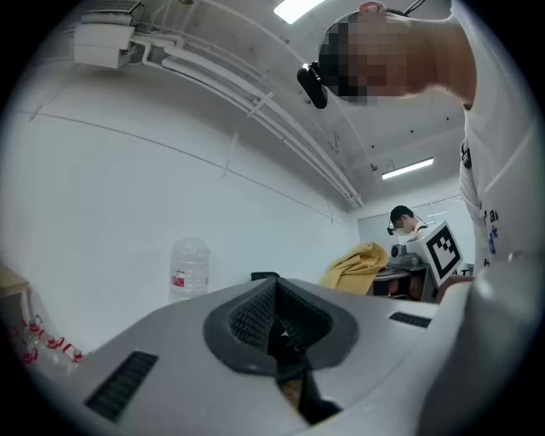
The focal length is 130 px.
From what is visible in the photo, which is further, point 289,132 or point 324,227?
point 324,227

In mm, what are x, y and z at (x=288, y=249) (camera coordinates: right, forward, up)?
(189, 1598, -434)

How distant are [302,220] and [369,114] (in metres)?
2.62

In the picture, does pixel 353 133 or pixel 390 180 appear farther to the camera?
pixel 390 180

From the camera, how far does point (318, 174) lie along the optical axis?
2.79 m

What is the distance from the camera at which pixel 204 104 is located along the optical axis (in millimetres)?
1176

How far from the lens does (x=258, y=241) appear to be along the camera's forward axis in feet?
4.37

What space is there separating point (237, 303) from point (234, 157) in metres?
1.52

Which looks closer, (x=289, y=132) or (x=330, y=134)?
(x=289, y=132)

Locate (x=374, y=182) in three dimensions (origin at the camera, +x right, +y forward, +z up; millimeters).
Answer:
(3070, 3262, 1015)

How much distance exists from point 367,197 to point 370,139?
1.71 metres

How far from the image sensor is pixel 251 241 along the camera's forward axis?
4.185 feet

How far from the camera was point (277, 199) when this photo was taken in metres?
1.67

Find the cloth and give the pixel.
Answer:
(357,265)

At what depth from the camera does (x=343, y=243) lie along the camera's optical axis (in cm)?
301.9

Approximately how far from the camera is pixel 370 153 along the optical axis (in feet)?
8.83

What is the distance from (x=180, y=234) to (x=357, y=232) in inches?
161.48

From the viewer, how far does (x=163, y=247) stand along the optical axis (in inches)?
29.31
